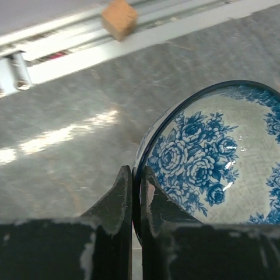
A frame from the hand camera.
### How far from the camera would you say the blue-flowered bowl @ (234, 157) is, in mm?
Roughly 175 mm.

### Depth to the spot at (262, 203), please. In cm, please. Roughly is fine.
Roughly 17 cm.

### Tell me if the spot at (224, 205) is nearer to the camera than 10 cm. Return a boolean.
False

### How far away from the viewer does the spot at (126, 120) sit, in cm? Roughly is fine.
Roughly 29 cm.

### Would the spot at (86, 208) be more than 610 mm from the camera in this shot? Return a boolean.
False

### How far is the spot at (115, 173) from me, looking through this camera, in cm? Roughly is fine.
Roughly 29 cm.

